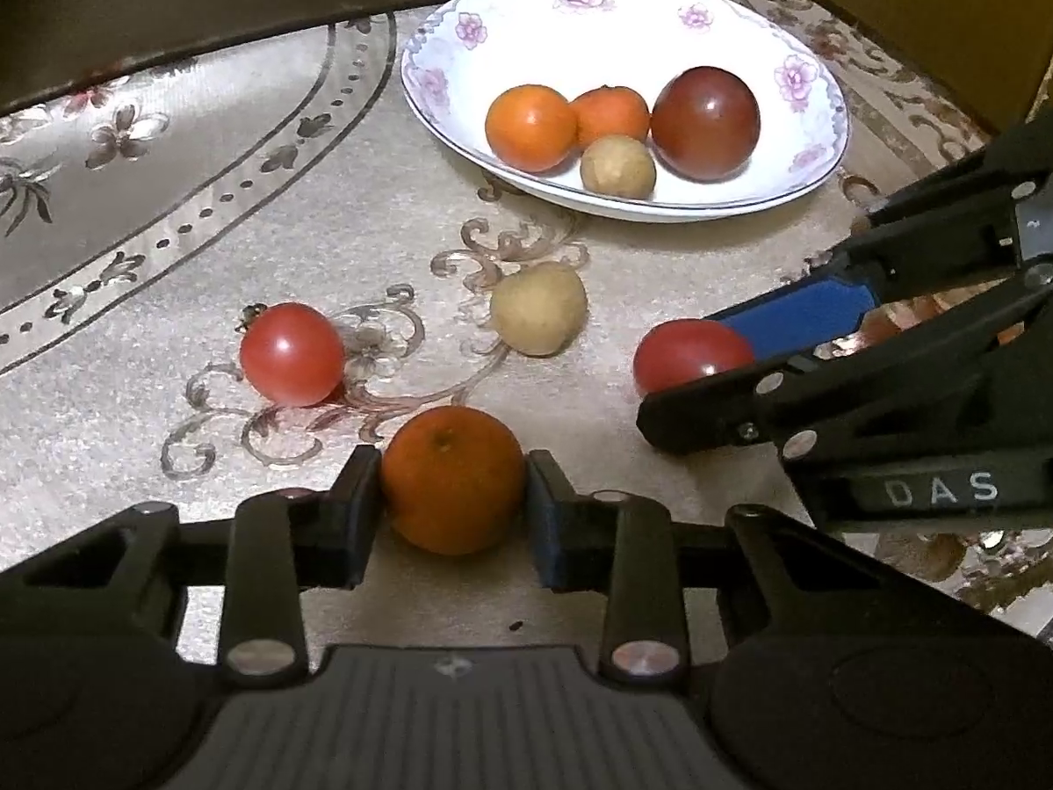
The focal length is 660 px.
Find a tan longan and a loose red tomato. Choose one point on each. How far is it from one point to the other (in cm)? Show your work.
Tan longan: at (539, 308), depth: about 17.9 cm
Loose red tomato: at (293, 354), depth: about 16.9 cm
Difference in the image plane: about 6.7 cm
Depth difference = 17.9 - 16.9 = 1.0 cm
Straight-line distance = sqrt(difference in the image plane^2 + depth difference^2) = sqrt(6.7^2 + 1.0^2) = 6.8 cm
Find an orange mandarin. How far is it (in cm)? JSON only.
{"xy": [451, 480], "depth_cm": 13.6}
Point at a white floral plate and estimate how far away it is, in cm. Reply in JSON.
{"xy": [623, 5], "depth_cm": 29.0}
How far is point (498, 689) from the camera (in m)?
0.054
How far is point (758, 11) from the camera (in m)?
0.335
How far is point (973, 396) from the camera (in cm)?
7.5
